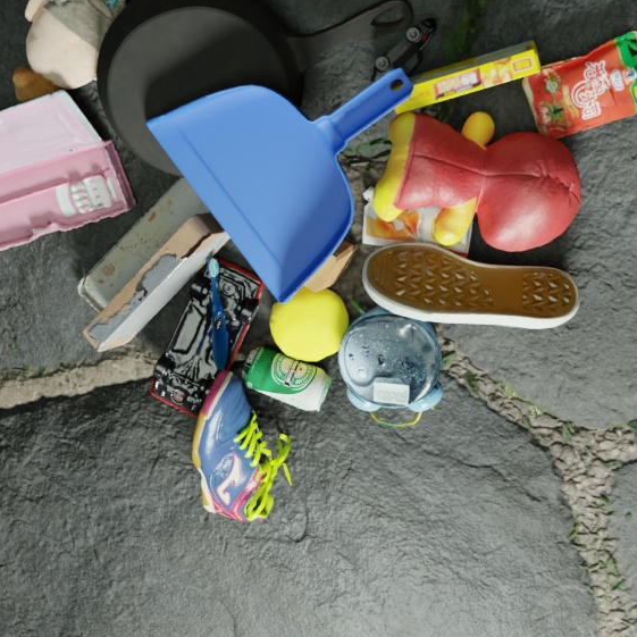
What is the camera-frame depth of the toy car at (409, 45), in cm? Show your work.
Edge pixels: (372, 79), (436, 19)
True size across the view ≈ 9.3 cm
Size in pixels = sqrt((436 - 372)^2 + (79 - 19)^2) = 88 px
Focal length ≈ 1040 px
Depth = focal length * true size / size in pixels = 1040 * 9.3 / 88 = 109.9 cm
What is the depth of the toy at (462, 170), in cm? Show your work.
Edge pixels: (388, 160), (579, 207)
True size across the view ≈ 20.7 cm
Size in pixels = sqrt((579 - 388)^2 + (207 - 160)^2) = 197 px
Depth = focal length * true size / size in pixels = 1040 * 20.7 / 197 = 109.3 cm
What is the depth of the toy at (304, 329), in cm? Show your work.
Edge pixels: (268, 322), (349, 322)
True size across the view ≈ 9.4 cm
Size in pixels = 349 - 268 = 81 px
Depth = focal length * true size / size in pixels = 1040 * 9.4 / 81 = 120.7 cm
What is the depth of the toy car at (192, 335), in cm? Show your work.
Edge pixels: (239, 265), (177, 409)
True size across the view ≈ 18.8 cm
Size in pixels = sqrt((239 - 177)^2 + (409 - 265)^2) = 157 px
Depth = focal length * true size / size in pixels = 1040 * 18.8 / 157 = 124.5 cm
